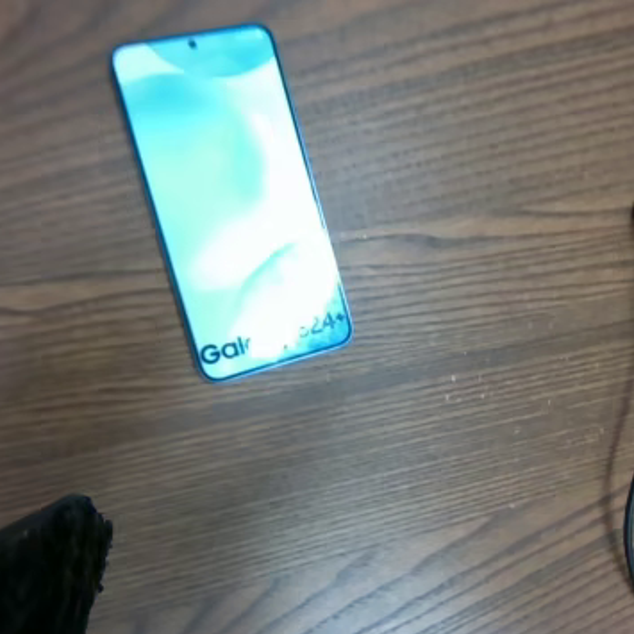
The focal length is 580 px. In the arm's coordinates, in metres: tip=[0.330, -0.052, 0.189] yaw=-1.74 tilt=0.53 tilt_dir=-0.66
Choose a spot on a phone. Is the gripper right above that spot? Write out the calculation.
Phone: pixel (211, 116)
Going straight down, the gripper lands at: (273, 392)
Offset right in the picture ≈ -0.031 m
Offset up in the picture ≈ 0.130 m
Picture right, in the arm's axes = (cos(yaw), sin(yaw)) = (cos(-1.74), sin(-1.74)) = (-0.168, -0.986)
Picture up, in the arm's axes = (-sin(yaw), cos(yaw)) = (0.986, -0.168)
Move = offset right · picture right + offset up · picture up = -0.031 · (-0.168, -0.986) + 0.130 · (0.986, -0.168) = (0.133, 0.009) m
Target = tip + move = (0.330, -0.052) + (0.133, 0.009) = (0.463, -0.043) m
Distance to move = √(0.133² + 0.009²) = 0.133 m
Lined up (within 0.02 m)? 0.133 ≥ 0.02, so no
